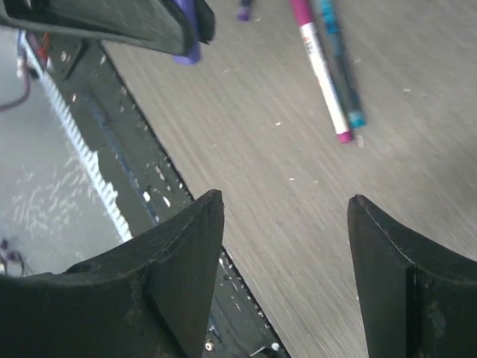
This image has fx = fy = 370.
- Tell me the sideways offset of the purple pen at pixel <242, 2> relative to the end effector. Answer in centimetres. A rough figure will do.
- Lining my fingers up with the purple pen at pixel <242, 2> takes a sideways move of 4 centimetres left.
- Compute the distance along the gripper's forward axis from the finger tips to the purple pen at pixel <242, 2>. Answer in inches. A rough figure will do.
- The purple pen at pixel <242, 2> lies ahead of the gripper tips, along the gripper axis, by 9 inches.
